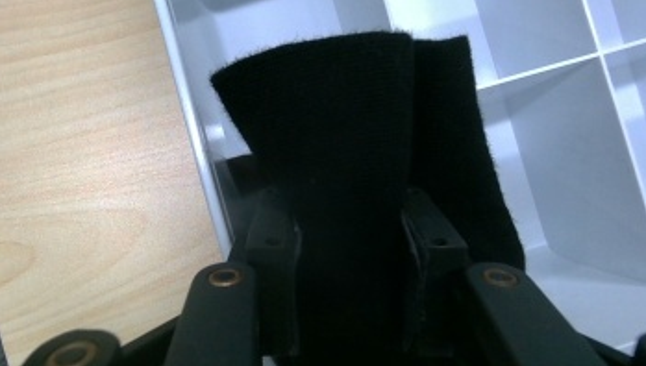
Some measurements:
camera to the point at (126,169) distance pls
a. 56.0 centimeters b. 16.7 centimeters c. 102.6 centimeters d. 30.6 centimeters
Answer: b. 16.7 centimeters
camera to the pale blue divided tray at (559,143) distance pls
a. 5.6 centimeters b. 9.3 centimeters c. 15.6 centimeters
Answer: c. 15.6 centimeters
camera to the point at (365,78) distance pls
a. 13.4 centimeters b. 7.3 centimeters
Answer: b. 7.3 centimeters
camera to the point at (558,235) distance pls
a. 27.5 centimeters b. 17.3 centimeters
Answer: b. 17.3 centimeters
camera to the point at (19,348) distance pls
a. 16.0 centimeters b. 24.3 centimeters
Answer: a. 16.0 centimeters
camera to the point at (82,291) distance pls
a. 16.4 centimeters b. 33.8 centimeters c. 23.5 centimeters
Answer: a. 16.4 centimeters
